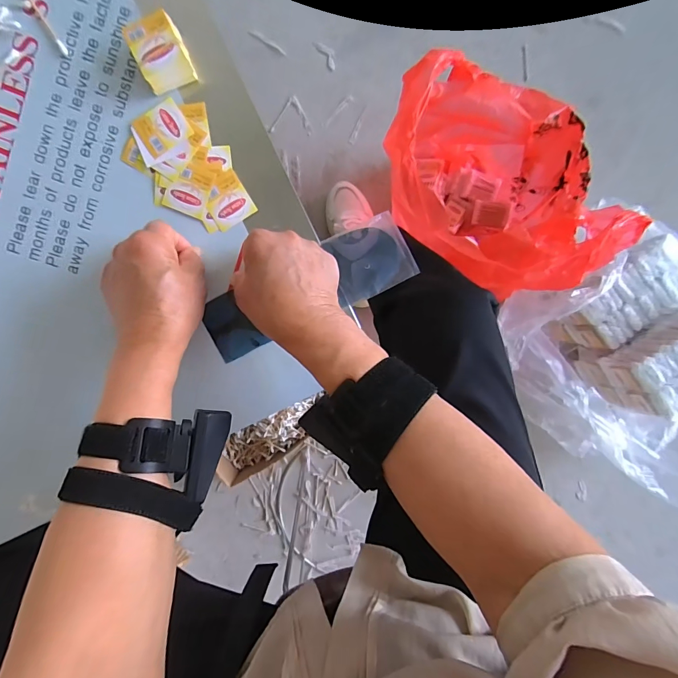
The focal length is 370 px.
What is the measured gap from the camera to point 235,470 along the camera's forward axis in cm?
80.8

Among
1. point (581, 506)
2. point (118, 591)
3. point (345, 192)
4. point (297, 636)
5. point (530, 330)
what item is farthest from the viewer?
point (581, 506)

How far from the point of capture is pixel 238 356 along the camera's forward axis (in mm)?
360

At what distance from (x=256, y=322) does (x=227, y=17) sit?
2.631ft

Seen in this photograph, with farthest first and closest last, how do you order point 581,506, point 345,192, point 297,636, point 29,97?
point 581,506
point 345,192
point 29,97
point 297,636

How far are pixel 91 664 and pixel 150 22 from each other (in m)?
0.451

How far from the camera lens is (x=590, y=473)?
83.1 cm

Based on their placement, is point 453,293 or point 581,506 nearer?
point 453,293

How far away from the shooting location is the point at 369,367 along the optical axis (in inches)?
10.02

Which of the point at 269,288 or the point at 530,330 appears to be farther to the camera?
the point at 530,330

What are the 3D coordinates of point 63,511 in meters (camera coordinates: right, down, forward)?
(-0.169, 0.106, 0.227)

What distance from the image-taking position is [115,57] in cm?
33.3

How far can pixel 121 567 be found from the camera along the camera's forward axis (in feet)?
0.711

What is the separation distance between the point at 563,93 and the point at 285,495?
109.2 centimetres

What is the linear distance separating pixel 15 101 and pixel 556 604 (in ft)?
1.798

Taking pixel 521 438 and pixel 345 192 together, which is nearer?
pixel 521 438

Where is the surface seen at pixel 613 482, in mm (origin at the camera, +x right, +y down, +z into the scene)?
(609, 317, 819)

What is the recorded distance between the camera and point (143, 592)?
22.0cm

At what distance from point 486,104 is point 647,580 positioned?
108.0 centimetres

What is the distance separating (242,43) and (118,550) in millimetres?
893

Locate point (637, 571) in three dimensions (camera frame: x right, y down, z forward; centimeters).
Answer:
(68.8, 53.5, 85.4)

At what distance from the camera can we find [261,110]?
2.507ft

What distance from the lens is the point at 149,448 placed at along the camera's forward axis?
9.61 inches
